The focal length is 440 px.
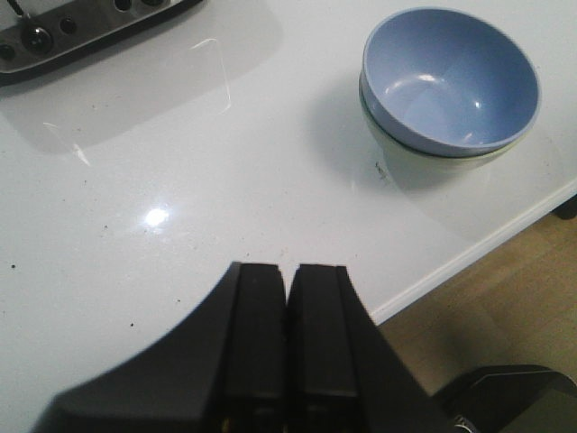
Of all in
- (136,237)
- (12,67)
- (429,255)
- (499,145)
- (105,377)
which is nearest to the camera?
(105,377)

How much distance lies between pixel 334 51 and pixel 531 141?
0.647ft

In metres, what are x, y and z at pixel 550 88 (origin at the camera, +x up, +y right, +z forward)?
(0.097, 0.236, 0.402)

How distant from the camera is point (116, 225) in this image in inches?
14.56

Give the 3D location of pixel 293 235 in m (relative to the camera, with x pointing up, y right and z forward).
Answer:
(-0.032, 0.003, 0.354)

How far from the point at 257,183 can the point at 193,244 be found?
2.89 inches

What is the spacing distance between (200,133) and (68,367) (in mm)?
214

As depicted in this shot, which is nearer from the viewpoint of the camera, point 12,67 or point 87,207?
point 87,207

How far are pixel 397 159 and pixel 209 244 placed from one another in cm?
17.3

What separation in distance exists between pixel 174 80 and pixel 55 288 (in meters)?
0.22

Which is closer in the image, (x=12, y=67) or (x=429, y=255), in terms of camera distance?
(x=429, y=255)

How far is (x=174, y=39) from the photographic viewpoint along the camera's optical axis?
18.26 inches

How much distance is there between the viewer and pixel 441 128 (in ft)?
1.22

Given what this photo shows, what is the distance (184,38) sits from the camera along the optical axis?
46.3cm

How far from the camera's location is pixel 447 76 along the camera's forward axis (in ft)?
1.26

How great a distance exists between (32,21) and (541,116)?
45.9cm

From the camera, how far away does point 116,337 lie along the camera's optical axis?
1.072 ft

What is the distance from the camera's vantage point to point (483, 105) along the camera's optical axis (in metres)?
0.37

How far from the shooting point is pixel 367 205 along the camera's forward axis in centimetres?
36.2

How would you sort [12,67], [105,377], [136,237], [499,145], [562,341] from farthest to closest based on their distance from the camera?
[562,341], [12,67], [136,237], [499,145], [105,377]

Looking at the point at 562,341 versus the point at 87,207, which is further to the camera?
the point at 562,341

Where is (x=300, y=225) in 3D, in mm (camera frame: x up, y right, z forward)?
(-23, 9, 358)

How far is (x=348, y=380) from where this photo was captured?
0.07 m
